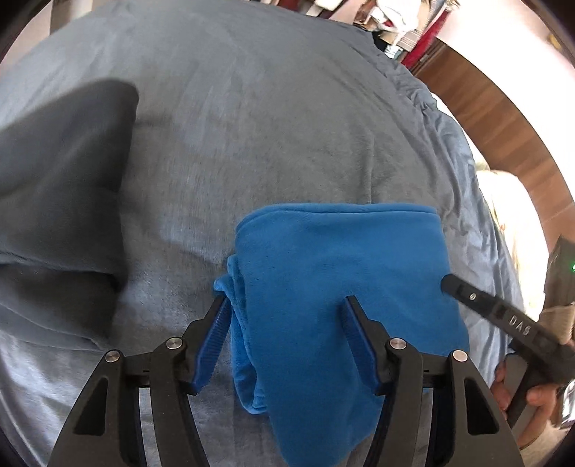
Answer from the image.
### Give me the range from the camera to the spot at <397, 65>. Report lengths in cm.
Roughly 77 cm.

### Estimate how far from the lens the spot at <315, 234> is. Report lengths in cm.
I'd estimate 14 cm.

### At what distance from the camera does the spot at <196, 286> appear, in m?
About 0.16 m.

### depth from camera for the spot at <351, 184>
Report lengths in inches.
Estimated at 10 in.

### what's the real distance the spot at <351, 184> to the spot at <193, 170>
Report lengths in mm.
Just about 180 mm.

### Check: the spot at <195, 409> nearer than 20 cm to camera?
yep

